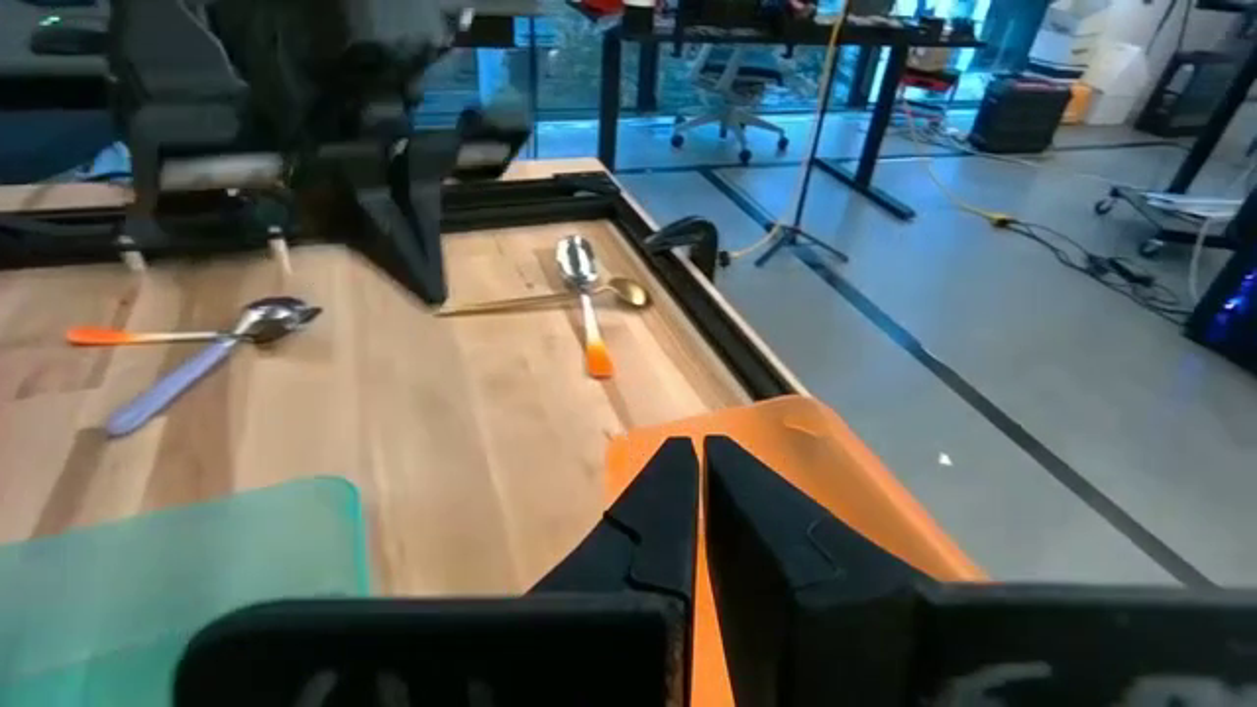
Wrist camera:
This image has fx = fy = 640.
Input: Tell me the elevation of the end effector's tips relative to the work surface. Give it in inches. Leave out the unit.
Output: 8.2
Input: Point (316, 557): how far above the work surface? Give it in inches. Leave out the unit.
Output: 1.1
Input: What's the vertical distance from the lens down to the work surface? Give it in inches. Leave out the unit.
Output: 11.2
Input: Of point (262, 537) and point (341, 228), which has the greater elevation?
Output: point (341, 228)
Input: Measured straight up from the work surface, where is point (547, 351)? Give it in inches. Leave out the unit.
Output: 0.0
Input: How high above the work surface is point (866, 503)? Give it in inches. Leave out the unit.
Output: 1.9
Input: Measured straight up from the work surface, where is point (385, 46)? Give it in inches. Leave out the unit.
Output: 8.8
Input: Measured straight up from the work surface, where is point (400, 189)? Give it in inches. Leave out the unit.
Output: 6.3
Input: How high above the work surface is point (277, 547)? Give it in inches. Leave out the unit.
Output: 1.5
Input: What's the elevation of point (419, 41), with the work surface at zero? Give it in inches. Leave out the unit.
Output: 8.8
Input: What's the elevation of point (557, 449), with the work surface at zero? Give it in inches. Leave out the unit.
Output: 0.0
